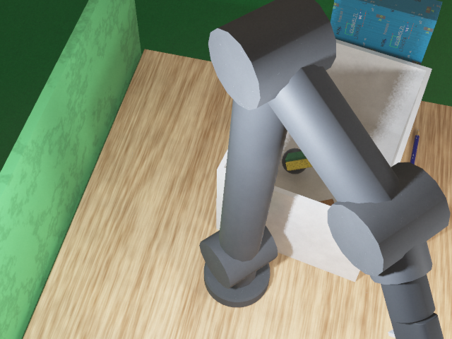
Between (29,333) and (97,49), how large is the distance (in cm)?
58.0

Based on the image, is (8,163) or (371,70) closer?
(8,163)

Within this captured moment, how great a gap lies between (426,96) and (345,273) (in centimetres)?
162.0

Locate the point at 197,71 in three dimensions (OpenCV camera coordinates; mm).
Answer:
(-70, -238, 1636)

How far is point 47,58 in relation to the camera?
2829 mm

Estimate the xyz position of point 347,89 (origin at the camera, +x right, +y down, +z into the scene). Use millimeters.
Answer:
(268, -178, 1488)

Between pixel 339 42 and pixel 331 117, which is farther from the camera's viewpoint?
pixel 339 42

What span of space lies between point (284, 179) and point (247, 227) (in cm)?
41.3

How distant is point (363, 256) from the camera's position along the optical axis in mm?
796

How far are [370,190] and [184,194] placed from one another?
72.1 cm

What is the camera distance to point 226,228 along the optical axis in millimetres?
1104

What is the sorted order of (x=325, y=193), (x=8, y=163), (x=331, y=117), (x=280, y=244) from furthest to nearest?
(x=325, y=193) → (x=280, y=244) → (x=8, y=163) → (x=331, y=117)

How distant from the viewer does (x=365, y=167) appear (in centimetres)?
76.0

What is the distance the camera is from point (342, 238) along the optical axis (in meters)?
0.819

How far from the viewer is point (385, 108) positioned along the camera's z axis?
4.877 feet

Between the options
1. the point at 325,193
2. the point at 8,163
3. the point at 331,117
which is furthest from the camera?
the point at 325,193

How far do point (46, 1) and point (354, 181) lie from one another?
101.08 inches

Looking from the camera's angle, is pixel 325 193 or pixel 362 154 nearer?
pixel 362 154

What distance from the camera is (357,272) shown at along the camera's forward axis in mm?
1297

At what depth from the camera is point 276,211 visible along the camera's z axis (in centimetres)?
124.2

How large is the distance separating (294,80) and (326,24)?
0.070 metres

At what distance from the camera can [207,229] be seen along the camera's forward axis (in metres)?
1.392

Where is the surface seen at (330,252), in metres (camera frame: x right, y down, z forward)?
(0.199, 0.158, 1.280)
